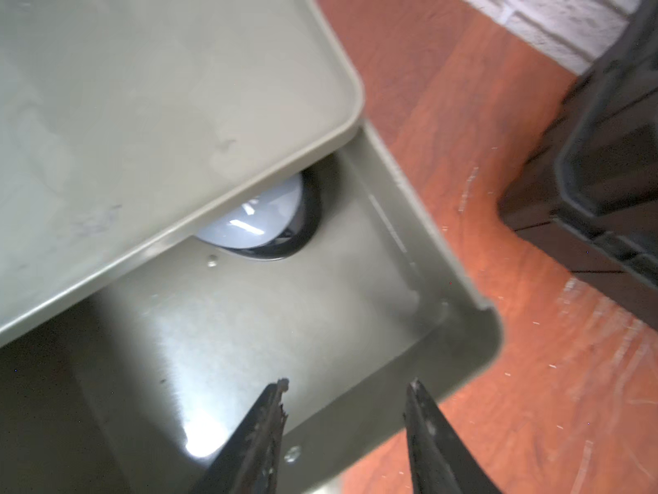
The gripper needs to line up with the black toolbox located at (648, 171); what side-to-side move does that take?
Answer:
right 6.2 inches
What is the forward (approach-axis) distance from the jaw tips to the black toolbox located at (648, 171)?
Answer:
roughly 3.3 inches
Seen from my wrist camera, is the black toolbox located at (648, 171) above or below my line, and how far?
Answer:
up 2.1 inches
